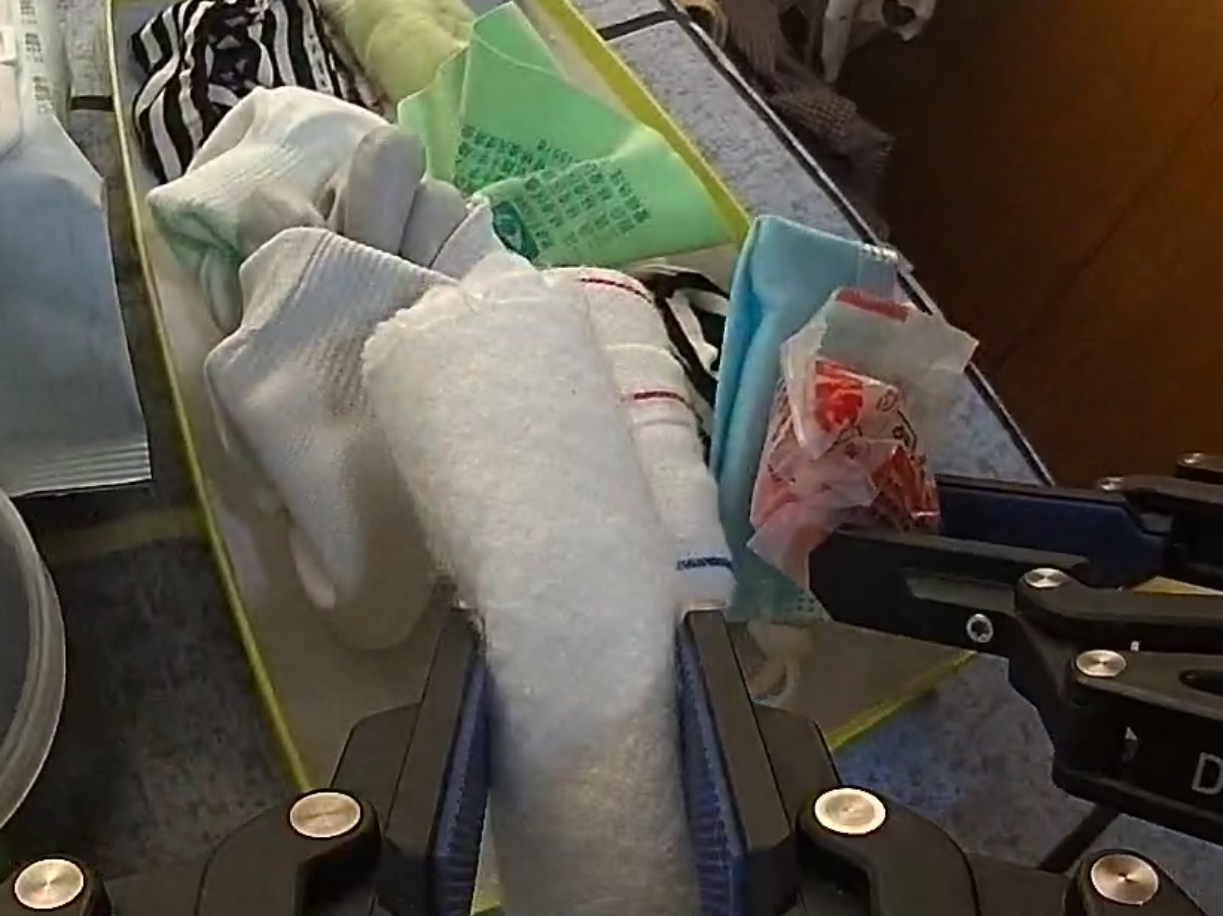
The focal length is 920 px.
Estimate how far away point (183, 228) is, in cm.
17.7
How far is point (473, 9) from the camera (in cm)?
31.4
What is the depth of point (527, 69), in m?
0.21
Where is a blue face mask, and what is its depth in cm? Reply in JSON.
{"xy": [790, 263], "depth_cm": 17.8}
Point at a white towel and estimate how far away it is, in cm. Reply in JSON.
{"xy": [493, 397], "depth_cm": 12.3}
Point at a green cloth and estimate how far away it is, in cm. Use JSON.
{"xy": [576, 183], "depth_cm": 21.8}
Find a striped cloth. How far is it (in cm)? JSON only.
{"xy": [228, 42], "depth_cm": 23.4}
